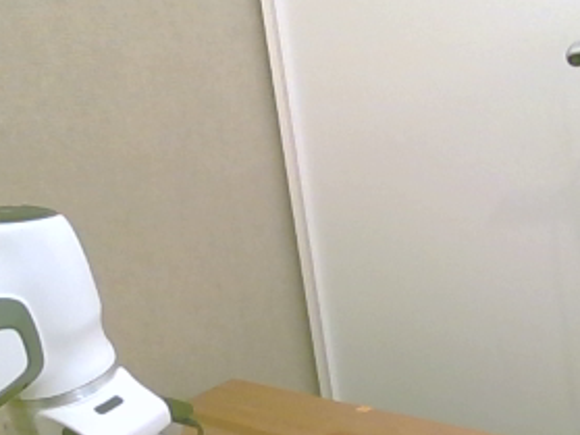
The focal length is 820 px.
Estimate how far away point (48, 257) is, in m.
0.57
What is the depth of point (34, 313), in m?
0.56
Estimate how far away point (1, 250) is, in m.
0.55
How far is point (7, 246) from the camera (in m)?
0.55
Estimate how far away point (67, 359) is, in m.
0.59
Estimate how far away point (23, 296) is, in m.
0.56
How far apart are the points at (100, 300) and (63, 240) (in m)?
0.06
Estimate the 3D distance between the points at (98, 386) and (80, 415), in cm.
2.6
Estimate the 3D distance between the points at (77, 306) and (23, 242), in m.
0.06
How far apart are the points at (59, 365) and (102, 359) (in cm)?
3.5
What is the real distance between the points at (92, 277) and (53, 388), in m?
0.08
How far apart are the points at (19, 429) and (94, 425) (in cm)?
7.2
